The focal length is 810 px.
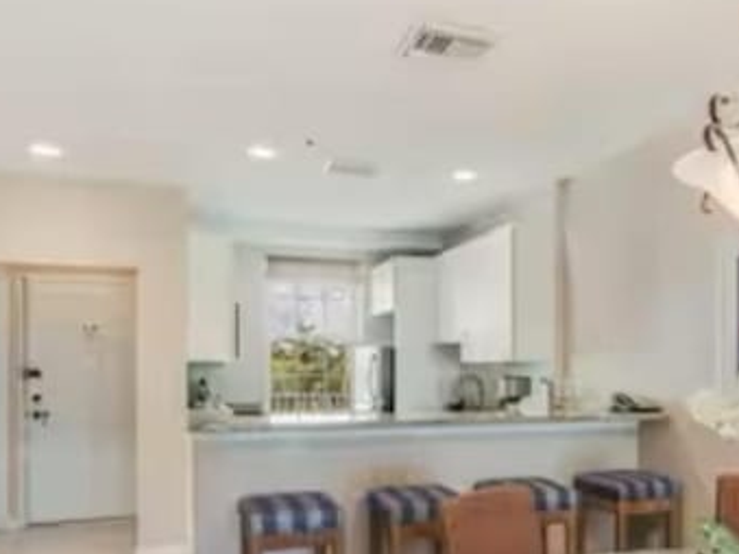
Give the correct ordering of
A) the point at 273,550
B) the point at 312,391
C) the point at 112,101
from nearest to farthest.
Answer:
the point at 273,550 → the point at 112,101 → the point at 312,391

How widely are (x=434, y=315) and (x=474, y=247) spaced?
3.25 feet

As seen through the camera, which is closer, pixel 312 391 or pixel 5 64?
pixel 5 64

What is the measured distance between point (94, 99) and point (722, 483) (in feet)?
10.1

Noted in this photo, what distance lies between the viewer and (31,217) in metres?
5.53

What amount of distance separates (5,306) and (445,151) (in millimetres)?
3848

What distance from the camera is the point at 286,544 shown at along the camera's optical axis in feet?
10.6

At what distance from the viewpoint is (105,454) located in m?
6.71

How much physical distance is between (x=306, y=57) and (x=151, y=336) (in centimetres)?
298

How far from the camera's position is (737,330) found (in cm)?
339

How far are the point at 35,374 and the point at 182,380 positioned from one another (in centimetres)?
156

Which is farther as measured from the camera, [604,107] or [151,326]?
[151,326]

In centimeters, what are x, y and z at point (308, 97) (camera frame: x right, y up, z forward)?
(-25, 79, 371)

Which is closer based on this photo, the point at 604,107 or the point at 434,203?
the point at 604,107

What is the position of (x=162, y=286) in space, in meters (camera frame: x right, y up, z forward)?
(-1.35, -0.07, 5.69)

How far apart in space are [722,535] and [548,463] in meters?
2.33

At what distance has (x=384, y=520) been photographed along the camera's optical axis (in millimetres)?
3513

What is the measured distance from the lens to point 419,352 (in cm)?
689

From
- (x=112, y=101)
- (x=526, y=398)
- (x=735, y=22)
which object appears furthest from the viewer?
(x=526, y=398)

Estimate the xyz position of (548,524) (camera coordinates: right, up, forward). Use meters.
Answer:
(0.79, -1.11, 3.50)

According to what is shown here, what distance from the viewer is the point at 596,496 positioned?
12.1 ft

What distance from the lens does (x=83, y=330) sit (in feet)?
22.1

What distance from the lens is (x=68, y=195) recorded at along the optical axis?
5596mm
